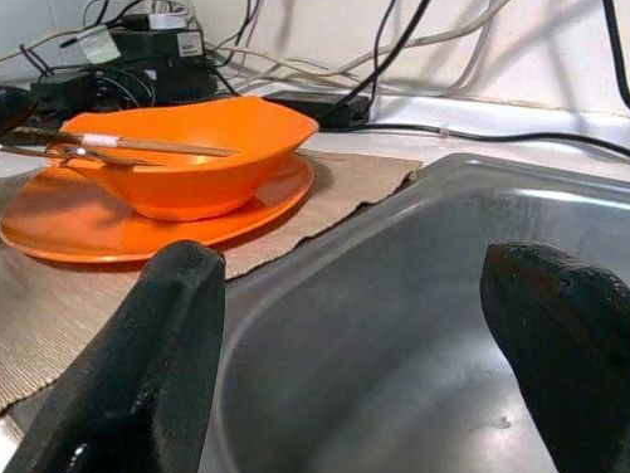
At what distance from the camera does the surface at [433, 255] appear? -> 15.8 inches
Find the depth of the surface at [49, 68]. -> 30.0 inches
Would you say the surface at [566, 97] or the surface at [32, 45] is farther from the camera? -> the surface at [32, 45]
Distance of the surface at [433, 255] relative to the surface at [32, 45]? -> 26.8 inches
